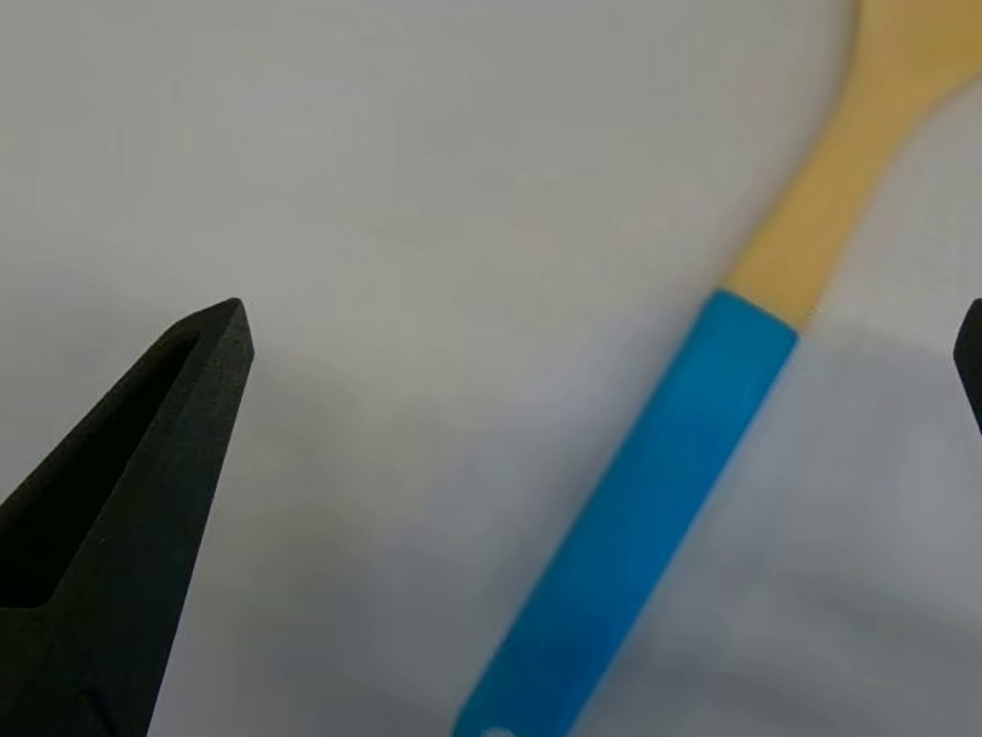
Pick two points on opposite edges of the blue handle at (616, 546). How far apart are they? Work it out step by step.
Real size: about 1.7 cm
Endpoints: (575, 522), (662, 574)
Size in pixels = sqrt((662 - 575)^2 + (574 - 522)^2) = 101 px
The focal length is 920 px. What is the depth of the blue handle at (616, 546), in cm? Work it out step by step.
Depth = focal length * real size / size in pixels = 920 * 1.7 / 101 = 15.5 cm
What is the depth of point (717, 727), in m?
0.167
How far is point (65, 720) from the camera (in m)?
0.076
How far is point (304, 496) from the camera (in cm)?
17.7
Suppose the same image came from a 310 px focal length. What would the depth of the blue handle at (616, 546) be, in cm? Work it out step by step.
Depth = focal length * real size / size in pixels = 310 * 1.7 / 101 = 5.2 cm
